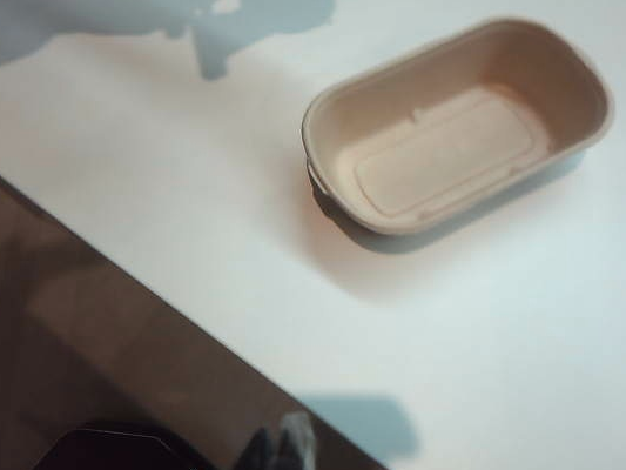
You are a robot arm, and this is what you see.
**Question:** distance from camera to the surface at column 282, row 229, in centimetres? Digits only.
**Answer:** 35.3

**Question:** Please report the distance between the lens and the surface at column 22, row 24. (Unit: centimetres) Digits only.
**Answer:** 44.4

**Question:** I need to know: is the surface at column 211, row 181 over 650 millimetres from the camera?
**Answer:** No.

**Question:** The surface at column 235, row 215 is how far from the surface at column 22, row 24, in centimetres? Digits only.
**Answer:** 25.8

